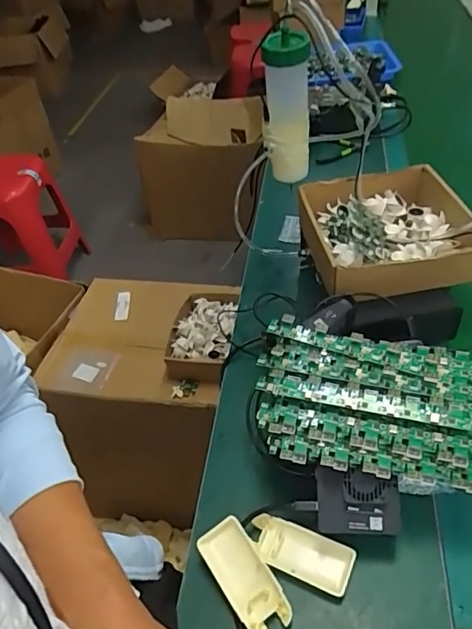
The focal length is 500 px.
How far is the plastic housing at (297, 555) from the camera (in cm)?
49.5
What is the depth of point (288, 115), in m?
0.656
